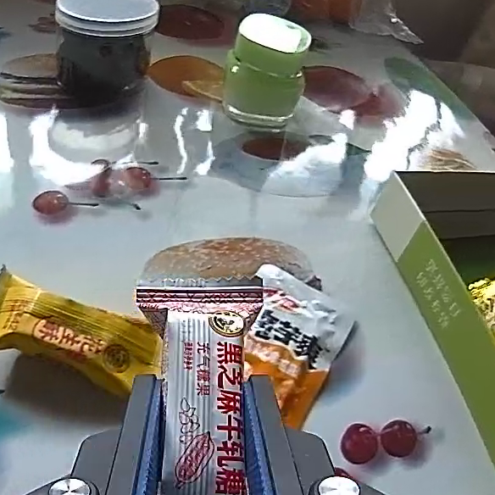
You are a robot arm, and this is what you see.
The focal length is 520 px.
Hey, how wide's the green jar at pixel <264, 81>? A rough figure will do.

0.05m

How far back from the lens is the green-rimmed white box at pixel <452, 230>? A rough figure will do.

0.30m

